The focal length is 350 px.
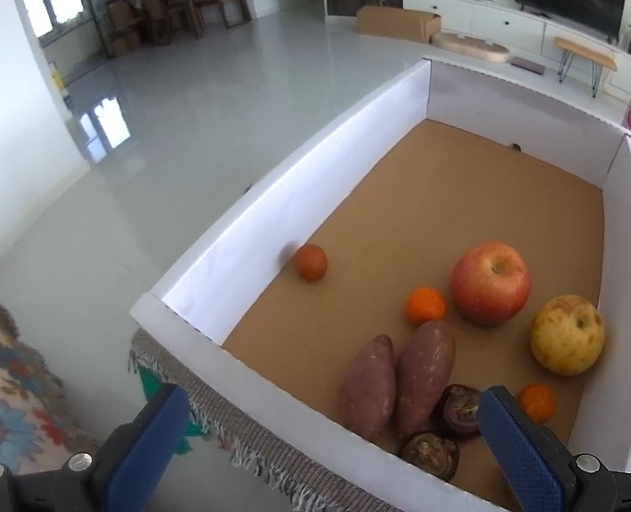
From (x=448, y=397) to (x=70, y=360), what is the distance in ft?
3.802

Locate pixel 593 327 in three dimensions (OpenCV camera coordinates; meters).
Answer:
(0.201, 0.047, 0.193)

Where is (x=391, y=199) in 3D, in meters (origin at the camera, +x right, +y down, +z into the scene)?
(0.080, -0.060, 0.366)

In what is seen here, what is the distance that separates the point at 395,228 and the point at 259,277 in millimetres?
141

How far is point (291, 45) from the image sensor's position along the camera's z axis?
2.475 meters

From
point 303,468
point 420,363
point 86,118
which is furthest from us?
point 86,118

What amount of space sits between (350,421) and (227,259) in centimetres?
13.6

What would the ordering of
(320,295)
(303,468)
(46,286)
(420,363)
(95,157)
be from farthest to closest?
(95,157) → (46,286) → (320,295) → (420,363) → (303,468)

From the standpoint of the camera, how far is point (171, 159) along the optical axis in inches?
60.77

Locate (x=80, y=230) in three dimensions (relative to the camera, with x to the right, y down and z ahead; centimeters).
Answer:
(-104.2, -13.5, 130.9)

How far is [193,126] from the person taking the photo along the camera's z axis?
68.37 inches

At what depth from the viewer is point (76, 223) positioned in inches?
53.09

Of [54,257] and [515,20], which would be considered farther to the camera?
[515,20]

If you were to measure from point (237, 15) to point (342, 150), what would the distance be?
4.174 m

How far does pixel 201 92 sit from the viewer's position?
2.048 metres

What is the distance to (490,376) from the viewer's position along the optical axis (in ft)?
0.753

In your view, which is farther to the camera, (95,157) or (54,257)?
(95,157)

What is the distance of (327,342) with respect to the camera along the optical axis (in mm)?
267

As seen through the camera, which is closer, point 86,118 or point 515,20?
point 515,20

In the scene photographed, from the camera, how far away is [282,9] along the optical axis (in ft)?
11.675

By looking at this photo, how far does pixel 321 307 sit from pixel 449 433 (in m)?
0.143

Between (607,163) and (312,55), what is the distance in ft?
7.752

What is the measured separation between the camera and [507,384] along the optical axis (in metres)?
0.223
